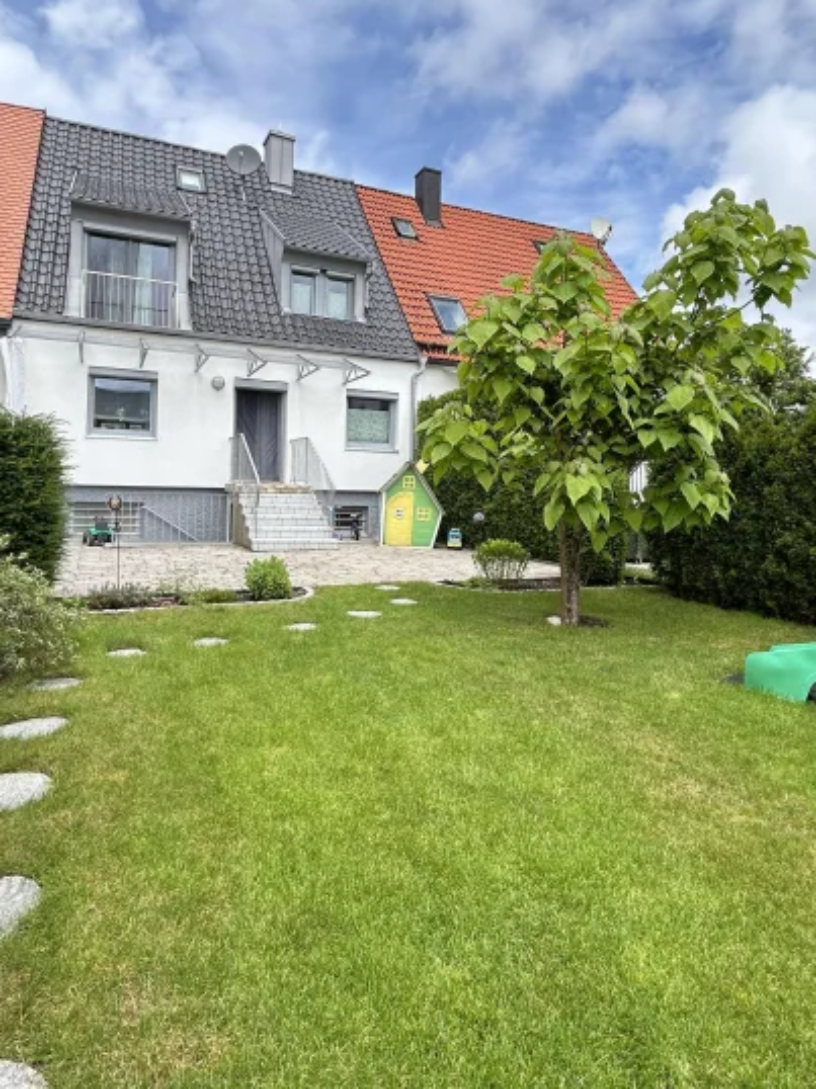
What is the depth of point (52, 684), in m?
4.514
